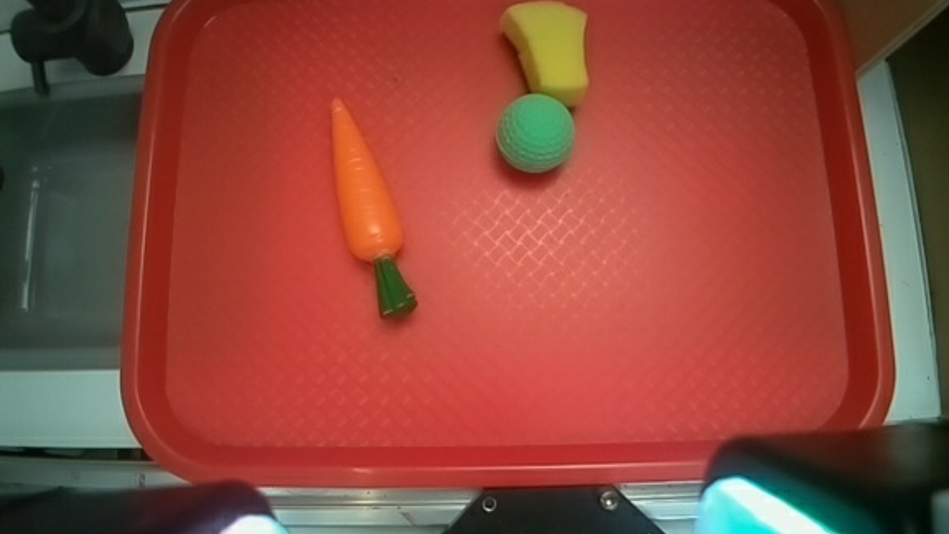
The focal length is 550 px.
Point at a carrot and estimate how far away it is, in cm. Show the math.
Position in the image: (371, 224)
Endpoints: (331, 126), (406, 314)
Apparent size = √((406 − 331)² + (314 − 126)²) = 202 px
Physical size ≈ 11.2 cm
Depth = focal length × physical size ÷ apparent size = 550 × 11.2 ÷ 202 = 30.5 cm
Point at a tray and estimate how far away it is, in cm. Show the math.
Position in the image: (646, 304)
Endpoints: (134, 218), (874, 218)
Apparent size = 874 − 134 = 740 px
Physical size ≈ 39.9 cm
Depth = focal length × physical size ÷ apparent size = 550 × 39.9 ÷ 740 = 29.7 cm
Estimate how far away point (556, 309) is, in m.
0.290
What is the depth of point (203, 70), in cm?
30.6
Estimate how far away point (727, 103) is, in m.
0.303
